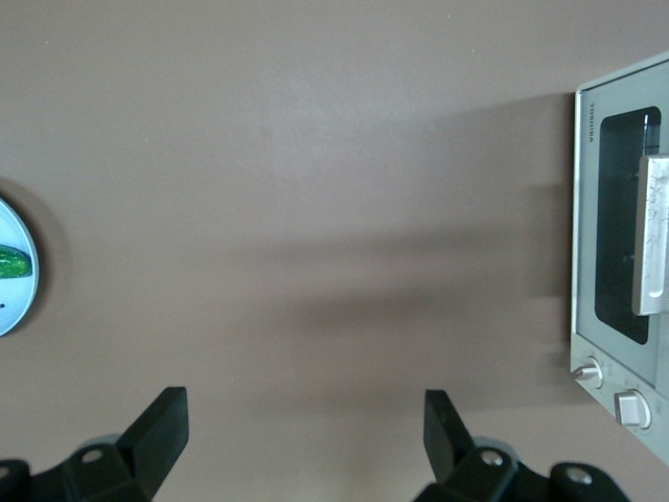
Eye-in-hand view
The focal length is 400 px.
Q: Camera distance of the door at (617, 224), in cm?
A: 42
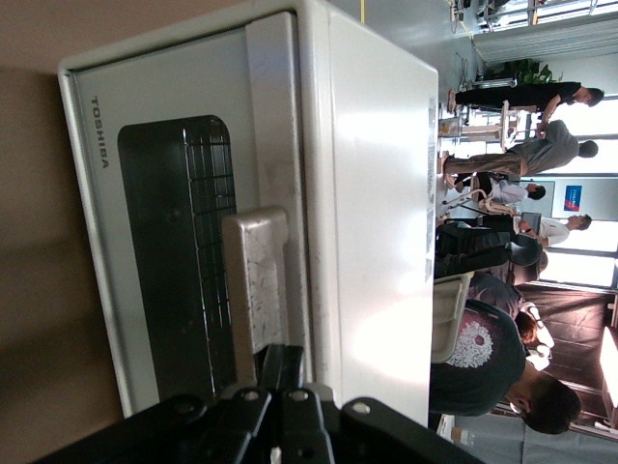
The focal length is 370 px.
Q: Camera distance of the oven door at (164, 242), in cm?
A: 24
